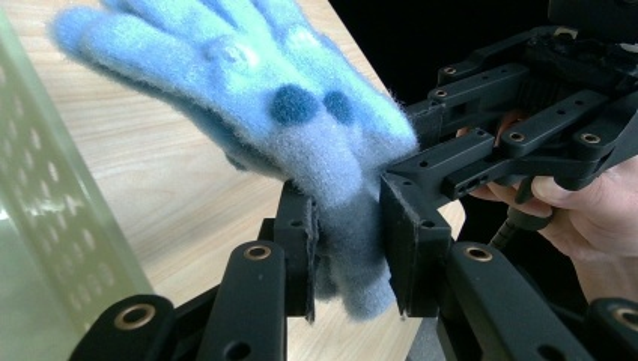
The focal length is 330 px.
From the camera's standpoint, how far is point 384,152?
104 mm

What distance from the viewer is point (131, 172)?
0.712ft

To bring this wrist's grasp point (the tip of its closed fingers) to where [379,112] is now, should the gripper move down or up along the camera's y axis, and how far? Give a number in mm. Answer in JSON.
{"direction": "up", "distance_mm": 28}

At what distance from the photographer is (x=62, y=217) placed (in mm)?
136

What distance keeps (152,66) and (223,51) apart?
18mm

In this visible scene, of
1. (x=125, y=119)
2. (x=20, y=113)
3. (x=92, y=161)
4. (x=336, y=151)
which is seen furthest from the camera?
(x=125, y=119)

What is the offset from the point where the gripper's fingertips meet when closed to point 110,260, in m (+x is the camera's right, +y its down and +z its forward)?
(-0.088, 0.023, 0.008)

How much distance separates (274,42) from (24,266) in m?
0.171

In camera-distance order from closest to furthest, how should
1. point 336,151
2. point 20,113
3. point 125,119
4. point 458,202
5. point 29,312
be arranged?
point 336,151 < point 20,113 < point 29,312 < point 125,119 < point 458,202

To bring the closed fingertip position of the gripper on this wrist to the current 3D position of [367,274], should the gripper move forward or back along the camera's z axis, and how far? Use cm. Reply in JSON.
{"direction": "back", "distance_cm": 2.4}

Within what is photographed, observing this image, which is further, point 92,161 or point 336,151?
point 92,161

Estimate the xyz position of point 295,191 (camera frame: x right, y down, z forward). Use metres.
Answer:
(-0.006, 0.003, 0.083)

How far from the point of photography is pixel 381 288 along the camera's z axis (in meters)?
0.093

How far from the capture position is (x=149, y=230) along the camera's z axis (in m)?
0.208

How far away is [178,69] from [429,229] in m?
0.068

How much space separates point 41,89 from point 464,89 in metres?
0.173

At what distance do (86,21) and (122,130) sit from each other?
0.154 meters

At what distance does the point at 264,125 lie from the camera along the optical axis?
80 millimetres

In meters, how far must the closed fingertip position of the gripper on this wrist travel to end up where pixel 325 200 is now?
0.032

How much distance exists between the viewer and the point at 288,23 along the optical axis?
0.095m

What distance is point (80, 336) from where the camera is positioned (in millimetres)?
161

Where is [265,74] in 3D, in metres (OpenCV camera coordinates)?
(-0.014, -0.027, 0.084)

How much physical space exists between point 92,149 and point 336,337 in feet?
0.738

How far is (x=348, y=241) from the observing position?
0.085 meters

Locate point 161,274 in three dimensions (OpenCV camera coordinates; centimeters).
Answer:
(-9.7, 5.8, 20.1)

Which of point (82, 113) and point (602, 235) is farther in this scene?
point (82, 113)

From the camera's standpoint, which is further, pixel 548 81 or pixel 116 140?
pixel 116 140
